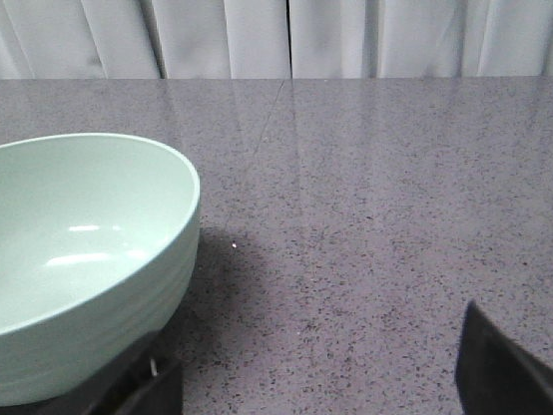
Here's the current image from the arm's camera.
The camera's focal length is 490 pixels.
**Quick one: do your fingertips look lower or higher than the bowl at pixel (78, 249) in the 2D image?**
The fingertips are lower in the 2D image.

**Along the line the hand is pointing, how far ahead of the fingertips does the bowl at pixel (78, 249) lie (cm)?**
Along where the gripper points, the separation between its tips and the bowl at pixel (78, 249) is 23.9 centimetres.

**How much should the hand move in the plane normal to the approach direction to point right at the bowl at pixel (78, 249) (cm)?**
In the gripper frame, pointing the fingers straight at the bowl at pixel (78, 249) calls for a shift of 17.3 centimetres to the left and 7.3 centimetres down.

